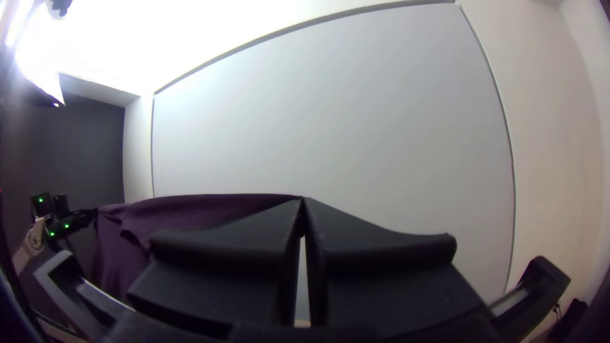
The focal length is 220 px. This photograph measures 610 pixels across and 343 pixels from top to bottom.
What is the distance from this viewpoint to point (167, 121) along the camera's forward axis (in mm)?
1038

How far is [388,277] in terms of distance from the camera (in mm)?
38

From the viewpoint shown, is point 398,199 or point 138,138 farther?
point 138,138

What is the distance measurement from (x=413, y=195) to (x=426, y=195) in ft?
0.168

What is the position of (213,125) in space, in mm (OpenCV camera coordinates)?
(-421, -92, 932)

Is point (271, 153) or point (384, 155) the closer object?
point (384, 155)

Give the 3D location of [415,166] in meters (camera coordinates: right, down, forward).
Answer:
(0.384, 0.071, 0.693)

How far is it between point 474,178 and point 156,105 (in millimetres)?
1643

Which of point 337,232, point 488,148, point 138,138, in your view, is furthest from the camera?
point 138,138

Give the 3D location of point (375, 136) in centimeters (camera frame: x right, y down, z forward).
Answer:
(24.6, -3.3, 74.1)

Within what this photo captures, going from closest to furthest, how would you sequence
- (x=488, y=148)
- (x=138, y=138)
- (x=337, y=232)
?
(x=337, y=232) < (x=488, y=148) < (x=138, y=138)

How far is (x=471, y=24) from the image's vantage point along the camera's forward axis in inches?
25.06

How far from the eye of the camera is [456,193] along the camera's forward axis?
2.097ft

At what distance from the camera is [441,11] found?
694mm

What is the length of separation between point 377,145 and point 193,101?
886 mm

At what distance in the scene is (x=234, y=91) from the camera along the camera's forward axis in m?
0.919

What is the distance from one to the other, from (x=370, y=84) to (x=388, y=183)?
36.7cm

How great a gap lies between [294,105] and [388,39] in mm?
470

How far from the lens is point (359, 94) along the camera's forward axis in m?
0.770

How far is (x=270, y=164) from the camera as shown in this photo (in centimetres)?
83.7

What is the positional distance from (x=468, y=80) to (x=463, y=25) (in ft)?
0.923

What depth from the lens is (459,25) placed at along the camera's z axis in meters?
0.670
